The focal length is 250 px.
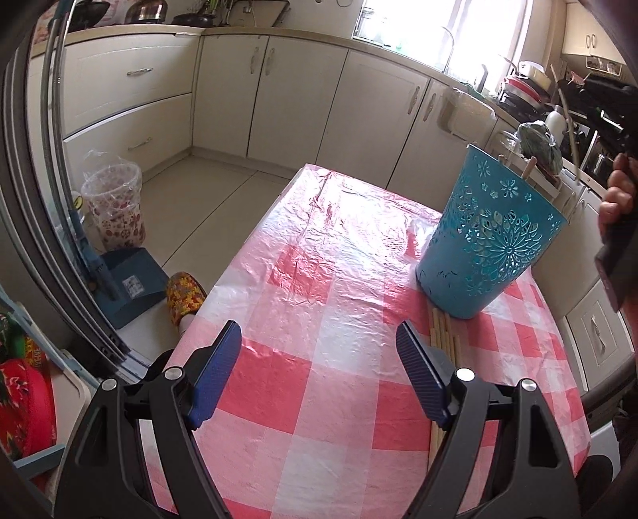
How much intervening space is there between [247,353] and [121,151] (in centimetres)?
104.9

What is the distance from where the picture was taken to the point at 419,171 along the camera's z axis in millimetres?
1049

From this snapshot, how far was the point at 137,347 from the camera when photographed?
482 mm

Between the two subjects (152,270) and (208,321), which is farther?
(152,270)

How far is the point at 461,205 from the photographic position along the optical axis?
0.200 metres

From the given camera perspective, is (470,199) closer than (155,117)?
Yes

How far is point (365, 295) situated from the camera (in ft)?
0.756

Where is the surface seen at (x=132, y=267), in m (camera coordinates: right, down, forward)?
(-0.590, 0.025, 0.625)

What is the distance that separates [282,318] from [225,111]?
1236 mm

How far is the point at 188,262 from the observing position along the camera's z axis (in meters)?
0.735

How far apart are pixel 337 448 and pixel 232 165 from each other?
137.3 cm

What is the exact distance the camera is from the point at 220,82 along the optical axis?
0.917 m

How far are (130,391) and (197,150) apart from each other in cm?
145.8

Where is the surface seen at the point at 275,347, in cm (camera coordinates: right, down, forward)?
(-3.0, 6.3, 16.9)

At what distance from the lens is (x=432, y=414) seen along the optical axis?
0.067 metres

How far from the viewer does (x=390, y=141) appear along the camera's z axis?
0.996 metres

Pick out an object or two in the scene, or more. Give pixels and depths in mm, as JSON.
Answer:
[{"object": "pink checked tablecloth", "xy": [319, 304], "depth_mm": 210}, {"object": "teal cut-out utensil holder", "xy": [493, 236], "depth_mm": 173}, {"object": "dustpan", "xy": [128, 284], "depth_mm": 580}, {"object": "lined bin", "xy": [114, 204], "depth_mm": 518}]

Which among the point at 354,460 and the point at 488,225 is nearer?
the point at 354,460
